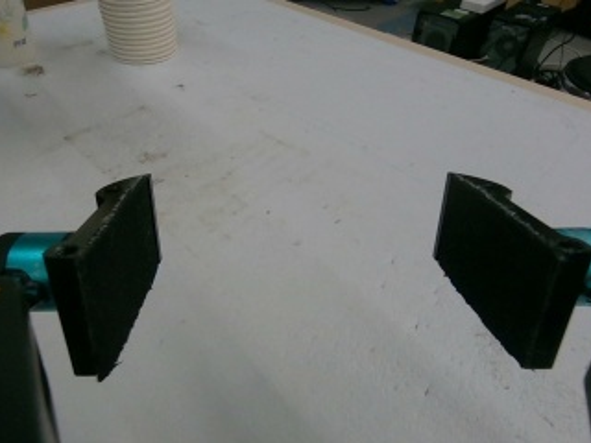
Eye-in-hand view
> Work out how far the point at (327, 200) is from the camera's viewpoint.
27.1 cm or so.
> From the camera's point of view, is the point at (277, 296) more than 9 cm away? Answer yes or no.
yes
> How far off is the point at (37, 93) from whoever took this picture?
Approximately 35.3 cm.
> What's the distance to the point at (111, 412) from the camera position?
About 16.5 cm from the camera.
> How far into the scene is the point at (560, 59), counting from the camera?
200.5 cm.
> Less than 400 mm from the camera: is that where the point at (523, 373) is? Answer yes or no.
yes
